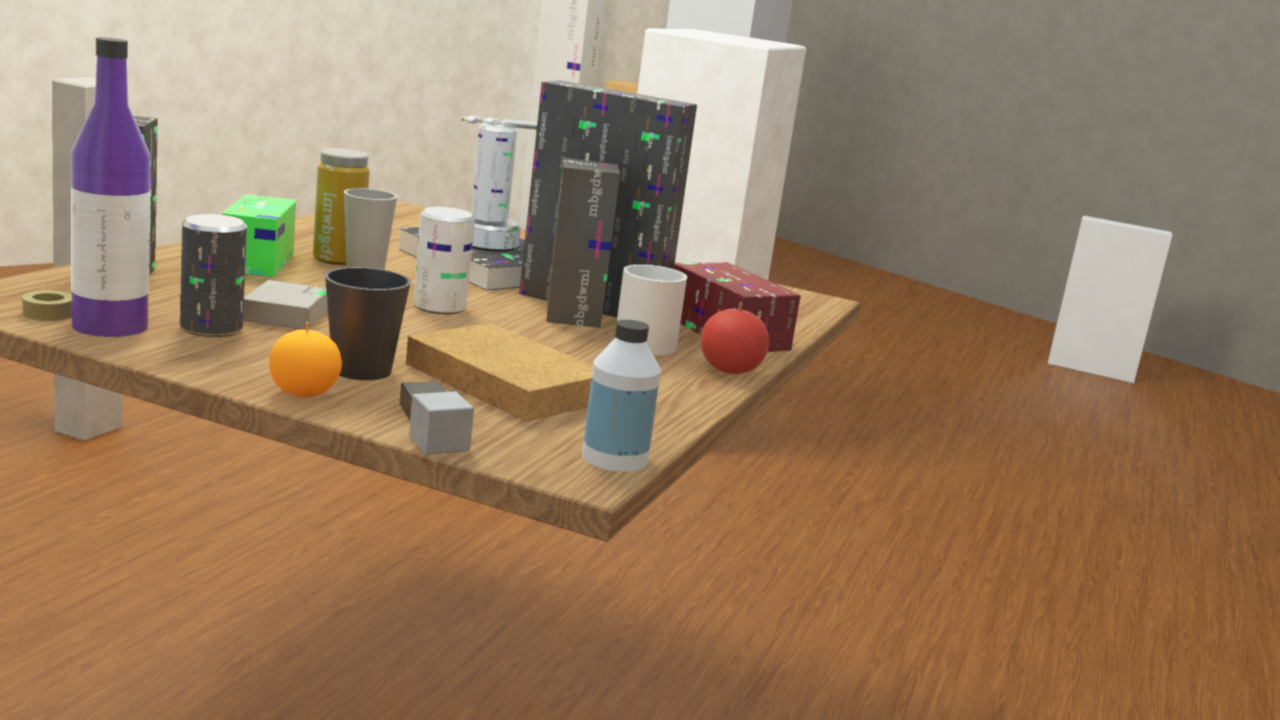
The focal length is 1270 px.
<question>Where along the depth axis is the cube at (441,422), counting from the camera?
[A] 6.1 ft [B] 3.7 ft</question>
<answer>B</answer>
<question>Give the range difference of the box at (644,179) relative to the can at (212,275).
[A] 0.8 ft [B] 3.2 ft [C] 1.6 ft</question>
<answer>A</answer>
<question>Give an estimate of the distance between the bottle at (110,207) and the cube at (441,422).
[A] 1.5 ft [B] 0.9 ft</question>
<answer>A</answer>
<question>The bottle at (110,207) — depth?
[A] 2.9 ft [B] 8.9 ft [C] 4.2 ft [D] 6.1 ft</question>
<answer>C</answer>
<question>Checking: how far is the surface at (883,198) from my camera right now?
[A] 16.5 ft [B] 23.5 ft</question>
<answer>A</answer>
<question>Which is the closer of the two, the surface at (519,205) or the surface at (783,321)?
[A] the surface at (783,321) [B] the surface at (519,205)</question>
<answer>A</answer>
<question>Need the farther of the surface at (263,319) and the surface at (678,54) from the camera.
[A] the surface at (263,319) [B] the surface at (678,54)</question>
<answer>B</answer>
